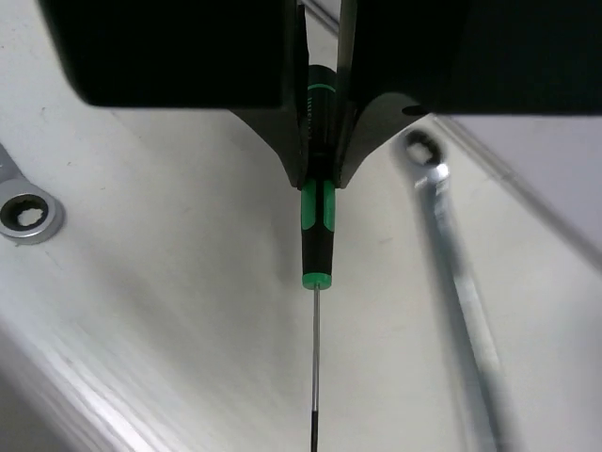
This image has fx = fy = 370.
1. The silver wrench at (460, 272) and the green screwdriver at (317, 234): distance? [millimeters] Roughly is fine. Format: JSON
{"value_mm": 101}
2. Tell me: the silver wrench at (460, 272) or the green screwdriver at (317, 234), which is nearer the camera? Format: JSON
{"value": "green screwdriver"}
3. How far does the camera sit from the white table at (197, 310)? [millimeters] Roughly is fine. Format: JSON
{"value_mm": 147}
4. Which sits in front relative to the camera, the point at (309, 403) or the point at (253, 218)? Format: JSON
{"value": "point at (309, 403)"}
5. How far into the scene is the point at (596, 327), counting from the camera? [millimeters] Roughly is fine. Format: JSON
{"value_mm": 201}
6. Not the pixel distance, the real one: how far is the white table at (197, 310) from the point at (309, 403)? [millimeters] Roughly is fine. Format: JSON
{"value_mm": 58}
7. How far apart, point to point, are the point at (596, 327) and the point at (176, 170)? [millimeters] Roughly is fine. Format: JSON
{"value_mm": 238}
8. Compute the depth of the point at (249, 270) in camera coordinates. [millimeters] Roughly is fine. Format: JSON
{"value_mm": 160}
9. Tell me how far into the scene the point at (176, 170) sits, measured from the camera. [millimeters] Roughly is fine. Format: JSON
{"value_mm": 172}
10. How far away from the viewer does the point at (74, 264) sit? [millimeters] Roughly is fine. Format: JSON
{"value_mm": 141}
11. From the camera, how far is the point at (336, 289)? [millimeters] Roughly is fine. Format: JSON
{"value_mm": 168}
